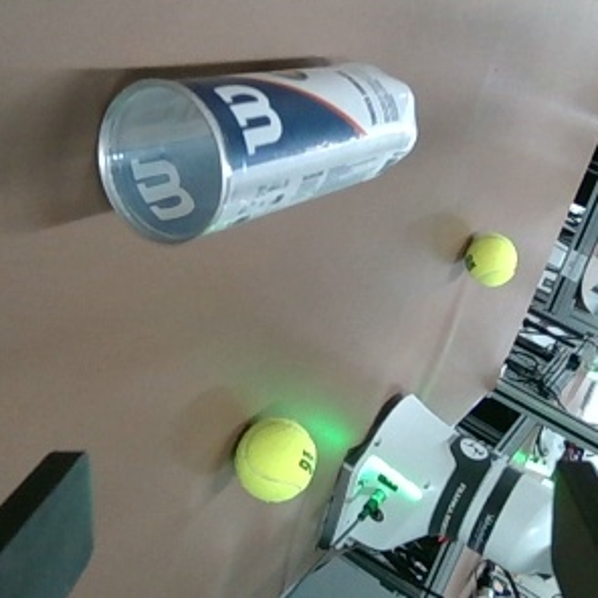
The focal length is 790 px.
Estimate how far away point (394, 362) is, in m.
0.948
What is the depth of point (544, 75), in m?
1.003
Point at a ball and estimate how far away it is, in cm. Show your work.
Location: (273, 451)
Opposite edges: (275, 419), (275, 502)
Apparent size = 502 - 419 = 83 px
Physical size ≈ 6.5 cm
Depth = focal length * physical size / apparent size = 790 * 6.5 / 83 = 61.9 cm
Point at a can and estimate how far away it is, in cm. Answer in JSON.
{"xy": [201, 156], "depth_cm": 36.3}
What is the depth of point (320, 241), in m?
0.627
